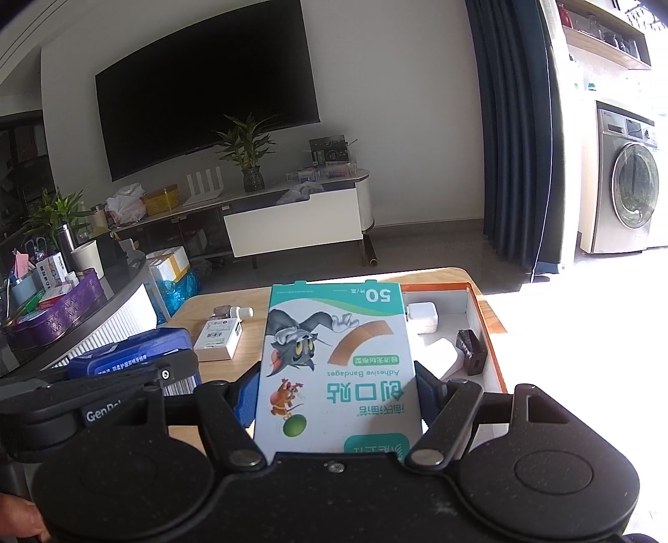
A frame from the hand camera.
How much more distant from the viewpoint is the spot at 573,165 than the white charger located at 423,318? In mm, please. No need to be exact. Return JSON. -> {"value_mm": 577}
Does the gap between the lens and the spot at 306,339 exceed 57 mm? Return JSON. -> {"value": true}
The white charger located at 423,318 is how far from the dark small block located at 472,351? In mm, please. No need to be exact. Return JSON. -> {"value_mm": 94}
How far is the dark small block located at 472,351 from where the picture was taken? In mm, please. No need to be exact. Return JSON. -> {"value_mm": 311}
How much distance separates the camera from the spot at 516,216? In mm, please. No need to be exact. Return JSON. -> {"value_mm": 1199}
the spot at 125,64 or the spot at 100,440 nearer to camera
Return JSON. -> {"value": "spot at 100,440"}
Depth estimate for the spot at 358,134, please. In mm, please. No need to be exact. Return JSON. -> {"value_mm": 1477}
